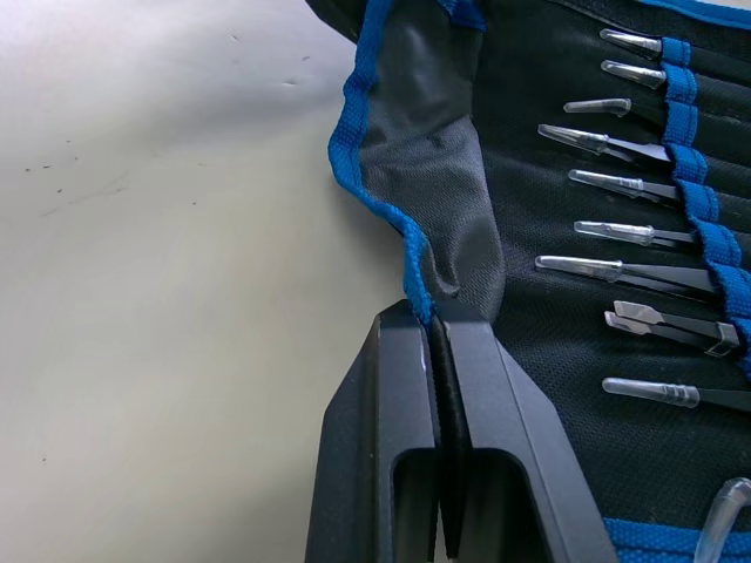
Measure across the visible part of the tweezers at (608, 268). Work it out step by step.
Physical span ≈ 5.4 cm
Opposite edges: (537, 257), (714, 286)
Span in pixels = √((714 − 537)² + (286 − 257)²) = 179 px
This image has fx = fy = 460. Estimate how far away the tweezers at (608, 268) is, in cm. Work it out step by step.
Distance = focal length × physical span / span in pixels = 460 × 5.4 / 179 = 13.9 cm
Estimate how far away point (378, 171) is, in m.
0.144
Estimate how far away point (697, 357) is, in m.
0.124
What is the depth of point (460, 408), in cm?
6.3
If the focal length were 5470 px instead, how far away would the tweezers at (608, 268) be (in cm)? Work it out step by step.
Distance = focal length × physical span / span in pixels = 5470 × 5.4 / 179 = 165.0 cm
